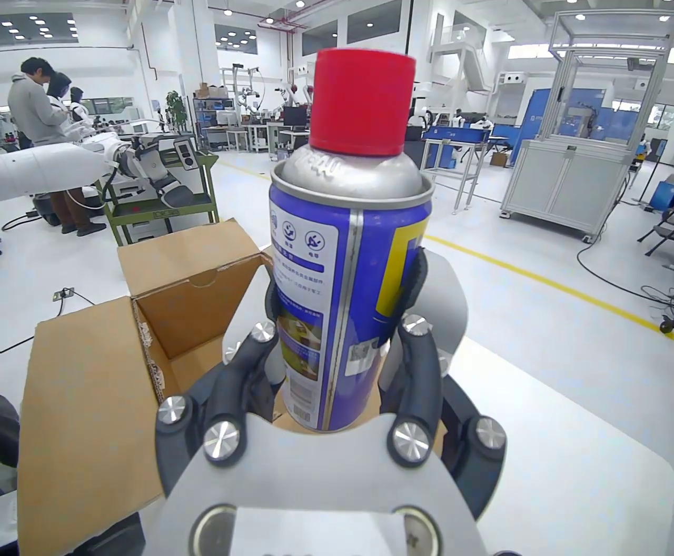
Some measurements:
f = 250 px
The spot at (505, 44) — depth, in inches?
approx. 189.1 inches
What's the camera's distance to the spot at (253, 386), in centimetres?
approx. 7.7 centimetres
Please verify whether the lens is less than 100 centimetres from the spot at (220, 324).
yes
